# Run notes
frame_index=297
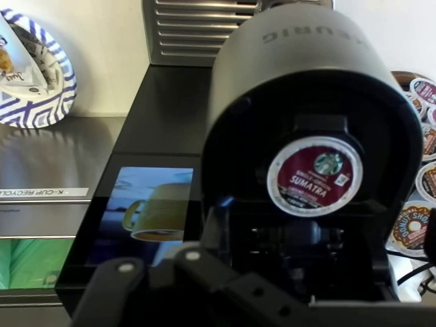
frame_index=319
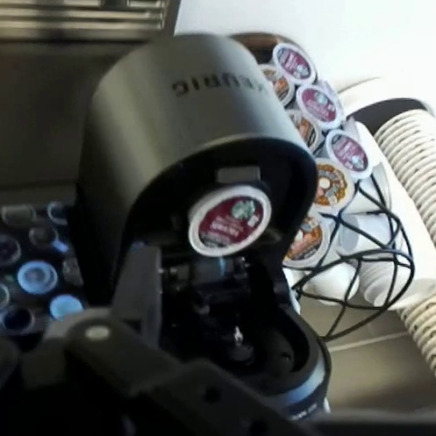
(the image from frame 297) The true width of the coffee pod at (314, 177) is 2.0 in.
